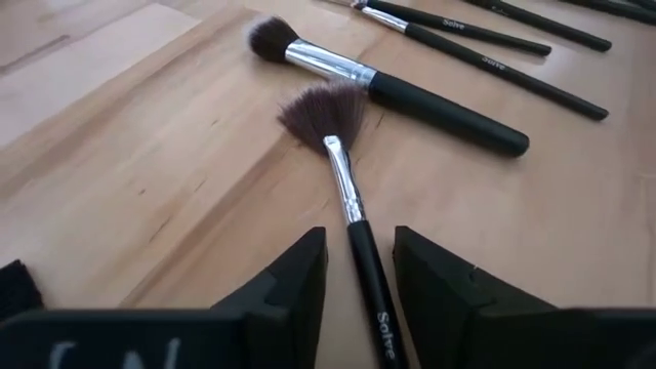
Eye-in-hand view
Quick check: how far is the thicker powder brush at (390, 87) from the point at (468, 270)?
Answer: 8.5 cm.
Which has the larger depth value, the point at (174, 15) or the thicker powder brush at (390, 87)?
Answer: The point at (174, 15).
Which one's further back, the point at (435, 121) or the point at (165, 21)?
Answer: The point at (165, 21).
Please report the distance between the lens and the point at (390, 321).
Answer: 8.7 cm.
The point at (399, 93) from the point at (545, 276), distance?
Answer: 8.2 cm.
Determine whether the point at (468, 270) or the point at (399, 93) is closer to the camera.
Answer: The point at (468, 270).
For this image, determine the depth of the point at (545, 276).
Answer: 9.3 cm.
